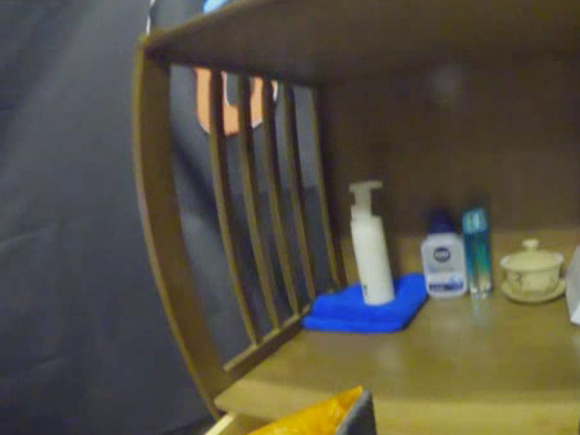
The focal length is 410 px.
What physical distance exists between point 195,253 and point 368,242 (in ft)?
2.571

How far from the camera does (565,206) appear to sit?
455 millimetres

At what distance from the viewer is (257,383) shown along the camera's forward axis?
401mm

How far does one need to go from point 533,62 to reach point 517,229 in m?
0.272

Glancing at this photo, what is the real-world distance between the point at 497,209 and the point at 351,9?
0.365 meters

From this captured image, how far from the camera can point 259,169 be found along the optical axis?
52.9cm

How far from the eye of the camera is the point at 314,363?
42.5cm

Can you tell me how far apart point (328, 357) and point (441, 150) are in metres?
0.348

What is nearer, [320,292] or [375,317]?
[375,317]

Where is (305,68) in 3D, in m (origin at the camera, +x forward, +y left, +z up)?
(0.506, -0.004, 0.216)

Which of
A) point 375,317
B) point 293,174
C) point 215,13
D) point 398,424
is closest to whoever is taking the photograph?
point 398,424

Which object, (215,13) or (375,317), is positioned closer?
(215,13)

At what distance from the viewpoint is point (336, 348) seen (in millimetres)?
453

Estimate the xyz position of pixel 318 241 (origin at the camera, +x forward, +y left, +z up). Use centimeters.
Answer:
(62.5, -4.3, -4.0)

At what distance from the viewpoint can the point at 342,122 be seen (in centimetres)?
61.0

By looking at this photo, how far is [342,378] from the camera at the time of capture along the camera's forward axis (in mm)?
380

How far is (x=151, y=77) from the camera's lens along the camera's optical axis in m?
0.362
